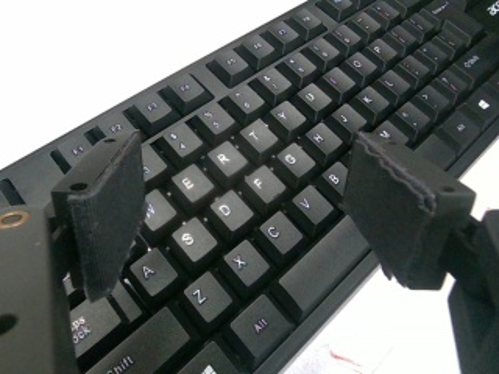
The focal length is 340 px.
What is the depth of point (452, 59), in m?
0.192
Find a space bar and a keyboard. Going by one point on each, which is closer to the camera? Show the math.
Space bar: at (314, 276), depth ≈ 12.8 cm
Keyboard: at (418, 72), depth ≈ 18.0 cm
Comparison: 12.8 < 18.0
Answer: space bar
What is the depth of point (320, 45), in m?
0.180
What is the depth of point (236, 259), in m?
0.127
